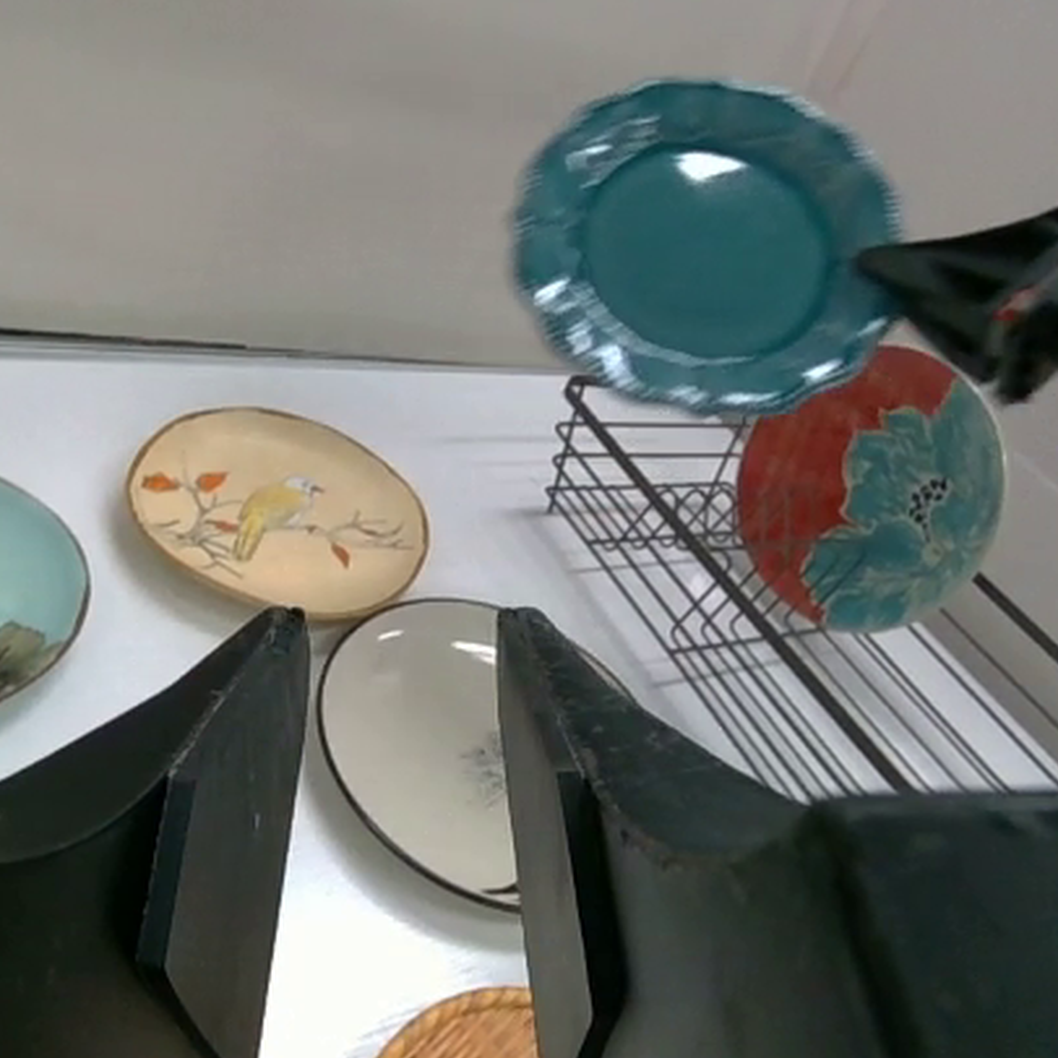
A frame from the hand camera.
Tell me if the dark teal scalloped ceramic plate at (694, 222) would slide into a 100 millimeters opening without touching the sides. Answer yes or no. No
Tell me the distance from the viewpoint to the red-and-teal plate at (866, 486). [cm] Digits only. 75.7
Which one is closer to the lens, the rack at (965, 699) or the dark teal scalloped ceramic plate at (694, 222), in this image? dark teal scalloped ceramic plate
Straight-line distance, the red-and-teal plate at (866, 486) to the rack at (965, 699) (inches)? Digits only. 8.1
